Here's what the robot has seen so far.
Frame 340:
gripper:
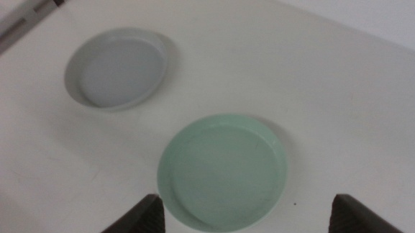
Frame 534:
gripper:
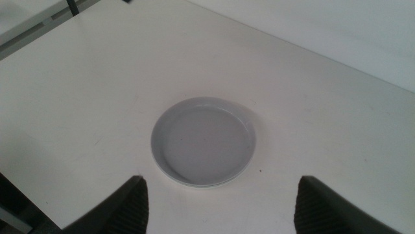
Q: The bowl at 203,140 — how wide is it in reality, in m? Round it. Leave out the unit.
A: 0.18
